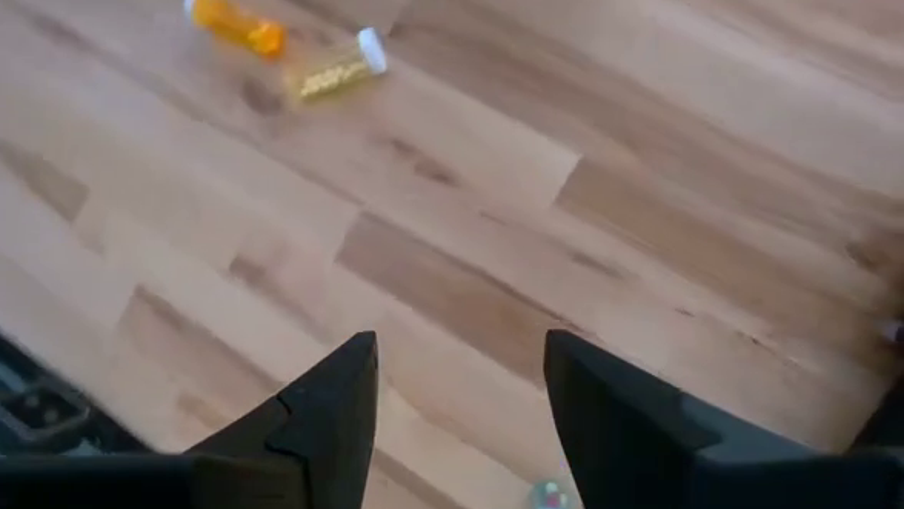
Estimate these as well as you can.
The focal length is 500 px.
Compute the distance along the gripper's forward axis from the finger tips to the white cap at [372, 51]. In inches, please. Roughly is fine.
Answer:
Approximately 9 inches.
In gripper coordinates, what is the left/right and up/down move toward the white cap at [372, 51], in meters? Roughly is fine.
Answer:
Shift 0.04 meters left and 0.07 meters up.
